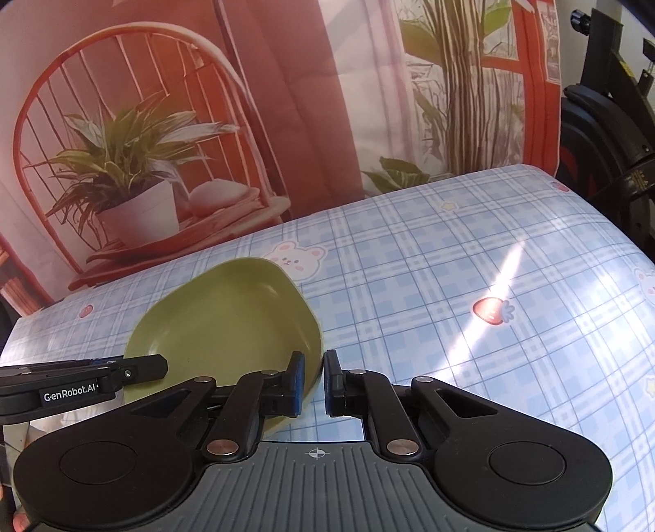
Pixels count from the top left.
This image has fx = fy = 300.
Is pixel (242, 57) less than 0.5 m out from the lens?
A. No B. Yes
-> B
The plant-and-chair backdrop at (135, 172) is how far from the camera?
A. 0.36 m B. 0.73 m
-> A
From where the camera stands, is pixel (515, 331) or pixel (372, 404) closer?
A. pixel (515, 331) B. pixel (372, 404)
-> B
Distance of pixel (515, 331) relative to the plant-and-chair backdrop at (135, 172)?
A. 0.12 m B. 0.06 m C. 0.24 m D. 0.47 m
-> D
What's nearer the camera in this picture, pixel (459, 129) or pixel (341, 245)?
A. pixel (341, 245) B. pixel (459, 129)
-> A
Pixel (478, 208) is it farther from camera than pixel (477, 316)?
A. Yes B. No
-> A
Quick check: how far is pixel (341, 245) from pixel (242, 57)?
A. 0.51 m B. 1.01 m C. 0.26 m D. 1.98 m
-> C
